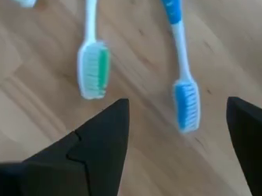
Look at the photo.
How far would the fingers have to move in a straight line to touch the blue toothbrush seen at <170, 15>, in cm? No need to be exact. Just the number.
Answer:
6
